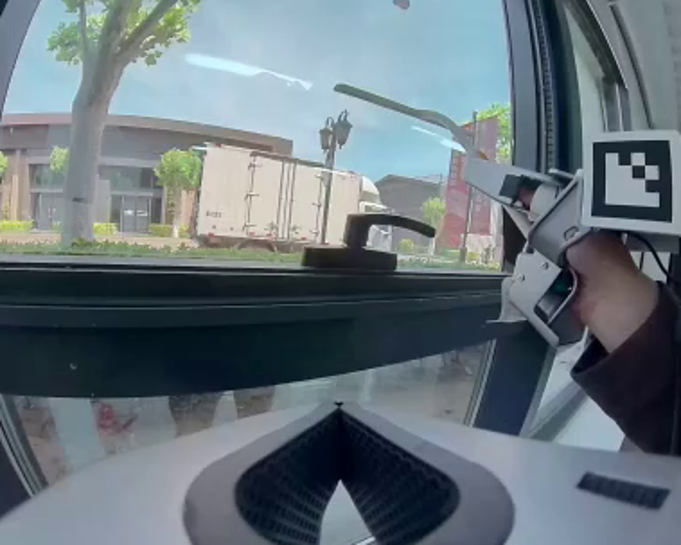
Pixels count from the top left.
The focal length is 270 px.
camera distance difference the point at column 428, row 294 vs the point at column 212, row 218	7.1 centimeters
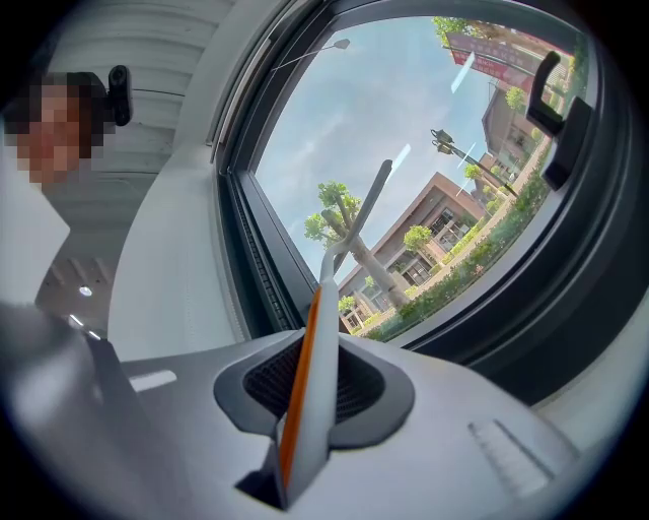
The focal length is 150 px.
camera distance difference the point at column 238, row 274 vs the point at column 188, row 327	10.4 centimeters
